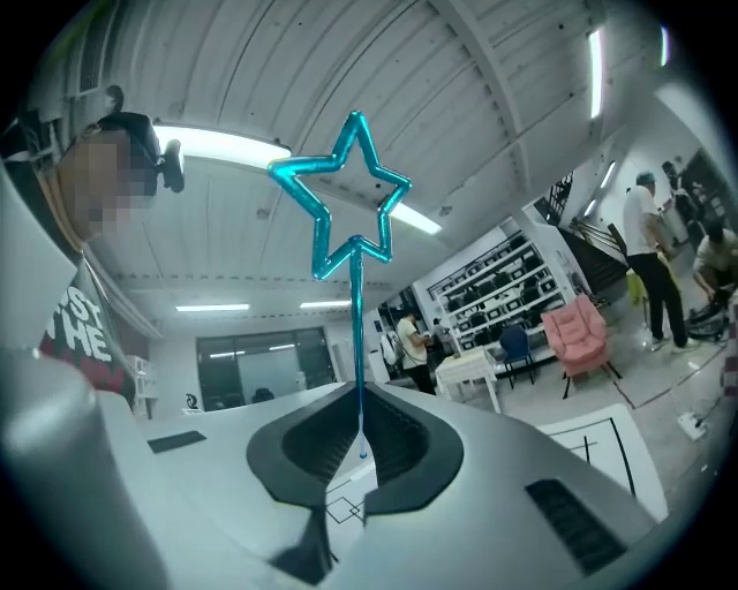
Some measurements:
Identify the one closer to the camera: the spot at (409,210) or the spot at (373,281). the spot at (409,210)
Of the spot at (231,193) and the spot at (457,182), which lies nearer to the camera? the spot at (231,193)
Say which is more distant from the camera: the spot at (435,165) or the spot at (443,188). the spot at (443,188)
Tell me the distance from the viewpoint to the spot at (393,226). approx. 2.42 m
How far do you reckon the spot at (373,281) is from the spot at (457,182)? approx. 2.72 m
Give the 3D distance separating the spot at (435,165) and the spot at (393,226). approx. 0.99 m
